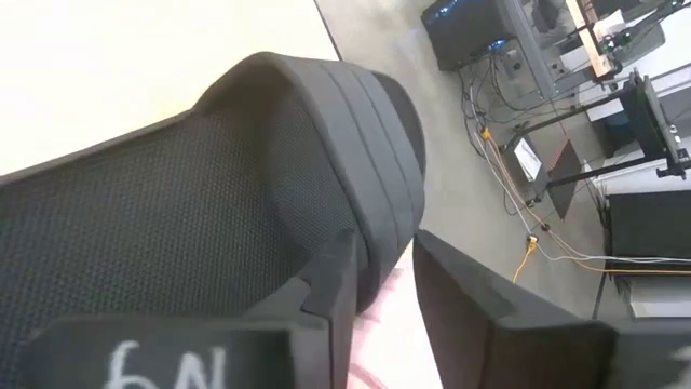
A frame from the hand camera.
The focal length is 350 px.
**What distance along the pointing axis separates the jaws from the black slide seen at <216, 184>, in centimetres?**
1.4 centimetres along the approach axis.

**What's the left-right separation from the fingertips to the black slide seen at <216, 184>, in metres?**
0.052 metres to the left, roughly.

